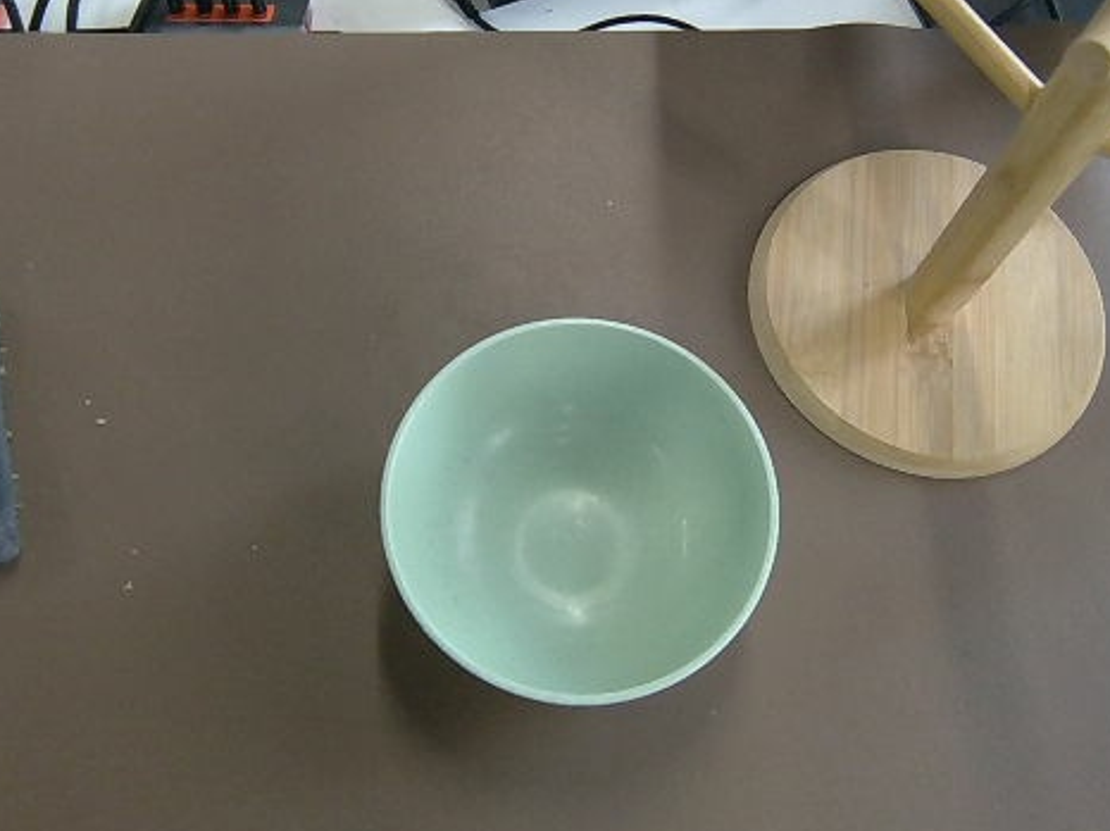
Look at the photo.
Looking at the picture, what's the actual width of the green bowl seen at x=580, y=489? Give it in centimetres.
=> I'd say 13.3 cm.
